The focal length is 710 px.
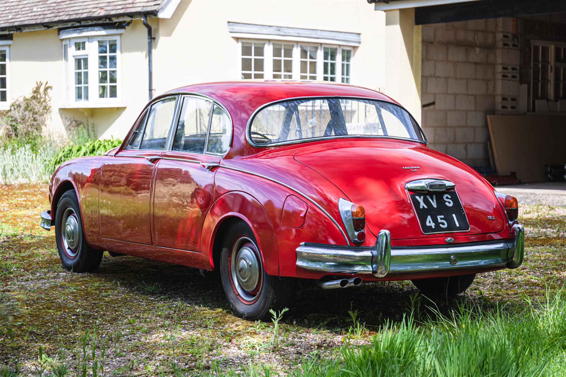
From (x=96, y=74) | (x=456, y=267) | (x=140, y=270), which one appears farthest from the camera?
(x=96, y=74)

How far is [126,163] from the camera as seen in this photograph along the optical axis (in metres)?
5.91

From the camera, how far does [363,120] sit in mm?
5574

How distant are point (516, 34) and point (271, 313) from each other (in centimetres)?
1244

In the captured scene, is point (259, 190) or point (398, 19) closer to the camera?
point (259, 190)

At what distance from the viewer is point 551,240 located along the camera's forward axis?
26.8ft

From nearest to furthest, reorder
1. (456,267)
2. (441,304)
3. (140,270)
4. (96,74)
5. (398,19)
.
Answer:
(456,267) → (441,304) → (140,270) → (398,19) → (96,74)

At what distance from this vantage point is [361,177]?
446 cm

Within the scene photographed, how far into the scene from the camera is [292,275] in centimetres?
434

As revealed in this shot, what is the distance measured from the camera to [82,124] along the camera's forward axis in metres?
17.5

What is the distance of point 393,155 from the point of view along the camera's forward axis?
4785 millimetres

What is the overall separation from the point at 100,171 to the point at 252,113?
69.9 inches

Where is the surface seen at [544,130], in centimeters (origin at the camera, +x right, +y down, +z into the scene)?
(558, -124, 1526)

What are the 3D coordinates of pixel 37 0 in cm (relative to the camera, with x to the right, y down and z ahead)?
(-649, -497, 1888)

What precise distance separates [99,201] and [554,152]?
38.9 ft

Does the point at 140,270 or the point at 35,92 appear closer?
the point at 140,270

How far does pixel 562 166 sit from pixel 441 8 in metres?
5.70

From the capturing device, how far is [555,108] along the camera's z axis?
16.1 meters

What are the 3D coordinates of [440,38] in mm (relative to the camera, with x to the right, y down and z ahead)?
(3026, -2891, 13711)

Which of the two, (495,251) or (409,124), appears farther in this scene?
(409,124)

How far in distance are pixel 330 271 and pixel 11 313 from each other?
240 centimetres

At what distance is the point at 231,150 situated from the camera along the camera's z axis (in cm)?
502

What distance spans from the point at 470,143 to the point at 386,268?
35.8 feet
